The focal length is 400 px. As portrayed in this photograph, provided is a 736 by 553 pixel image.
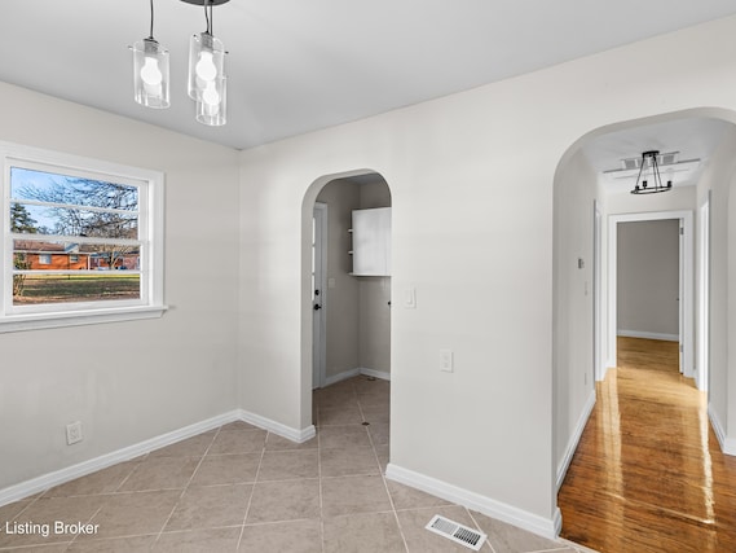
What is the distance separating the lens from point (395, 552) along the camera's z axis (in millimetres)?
1953

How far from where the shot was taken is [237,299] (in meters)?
3.61

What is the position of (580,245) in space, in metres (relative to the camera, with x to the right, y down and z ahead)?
(1.77, -0.26, 3.35)

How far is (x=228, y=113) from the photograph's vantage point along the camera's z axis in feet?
8.77

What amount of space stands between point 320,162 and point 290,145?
1.23 ft

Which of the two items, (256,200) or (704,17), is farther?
(256,200)

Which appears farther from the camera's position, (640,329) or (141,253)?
(640,329)

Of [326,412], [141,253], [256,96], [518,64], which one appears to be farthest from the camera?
[326,412]

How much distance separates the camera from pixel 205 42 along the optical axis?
1.25m

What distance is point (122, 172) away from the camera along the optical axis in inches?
111

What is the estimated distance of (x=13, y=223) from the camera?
2402 millimetres

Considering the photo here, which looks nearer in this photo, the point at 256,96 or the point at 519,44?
the point at 519,44

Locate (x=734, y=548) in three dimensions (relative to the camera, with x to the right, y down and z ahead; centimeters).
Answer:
(181, 135, 199)

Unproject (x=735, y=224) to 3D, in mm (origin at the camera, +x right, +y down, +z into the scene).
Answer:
(2728, -384, 2990)

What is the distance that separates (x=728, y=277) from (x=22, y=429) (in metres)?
4.92

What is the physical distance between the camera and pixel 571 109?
79.3 inches

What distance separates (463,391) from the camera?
93.3 inches

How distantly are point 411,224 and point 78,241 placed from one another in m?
2.22

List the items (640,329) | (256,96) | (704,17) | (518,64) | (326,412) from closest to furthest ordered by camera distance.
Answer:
(704,17)
(518,64)
(256,96)
(326,412)
(640,329)

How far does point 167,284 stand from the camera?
10.2ft

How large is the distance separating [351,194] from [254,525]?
12.0ft

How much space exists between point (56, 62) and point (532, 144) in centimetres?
251

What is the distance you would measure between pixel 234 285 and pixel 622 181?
14.5 ft
